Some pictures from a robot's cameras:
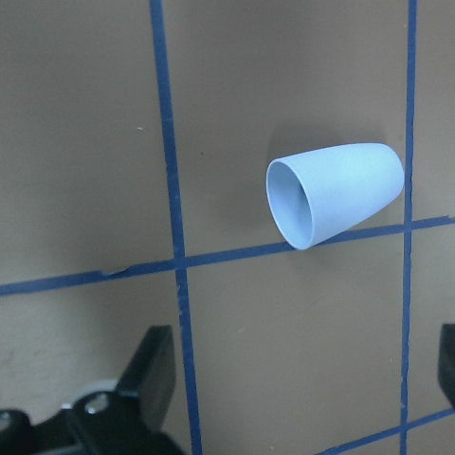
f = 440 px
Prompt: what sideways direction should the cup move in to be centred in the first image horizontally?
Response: Left

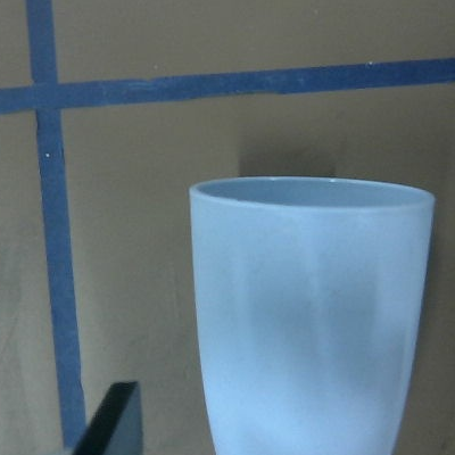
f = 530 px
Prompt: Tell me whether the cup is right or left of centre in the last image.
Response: Right

